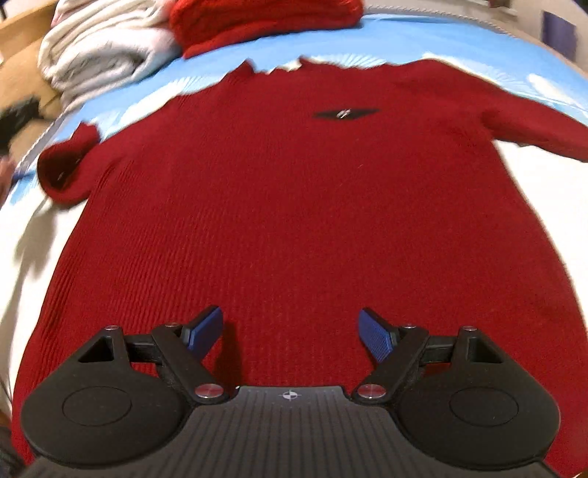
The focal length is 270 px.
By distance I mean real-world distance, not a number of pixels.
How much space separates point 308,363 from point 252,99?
0.329m

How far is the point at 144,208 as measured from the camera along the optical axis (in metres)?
0.247

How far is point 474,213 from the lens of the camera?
7.24 inches

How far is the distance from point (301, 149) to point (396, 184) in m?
0.097

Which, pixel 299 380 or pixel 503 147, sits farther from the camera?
pixel 503 147

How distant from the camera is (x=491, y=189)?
0.194 metres

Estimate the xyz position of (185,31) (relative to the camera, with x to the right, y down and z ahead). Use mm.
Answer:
(-327, -659, 594)

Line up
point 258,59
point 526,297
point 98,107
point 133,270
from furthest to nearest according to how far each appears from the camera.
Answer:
point 98,107 → point 258,59 → point 133,270 → point 526,297

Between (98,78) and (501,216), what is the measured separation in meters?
1.128

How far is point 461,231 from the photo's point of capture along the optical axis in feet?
0.583

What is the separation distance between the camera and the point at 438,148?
230mm

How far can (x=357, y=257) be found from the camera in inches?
7.14

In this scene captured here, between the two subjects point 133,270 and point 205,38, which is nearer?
point 133,270

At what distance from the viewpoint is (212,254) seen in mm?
194

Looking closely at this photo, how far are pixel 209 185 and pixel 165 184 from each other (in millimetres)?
59

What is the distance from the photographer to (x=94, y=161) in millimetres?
347

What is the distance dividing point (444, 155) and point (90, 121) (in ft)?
2.733

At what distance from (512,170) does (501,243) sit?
0.122 meters

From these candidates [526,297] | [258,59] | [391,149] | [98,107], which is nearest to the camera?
[526,297]

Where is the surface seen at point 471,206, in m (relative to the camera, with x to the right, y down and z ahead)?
(0.146, -0.035, 0.188)

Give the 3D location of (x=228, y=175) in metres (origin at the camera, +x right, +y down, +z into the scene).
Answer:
(-0.060, -0.067, 0.244)

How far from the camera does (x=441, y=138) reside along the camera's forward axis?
0.238m

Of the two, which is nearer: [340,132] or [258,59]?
[340,132]
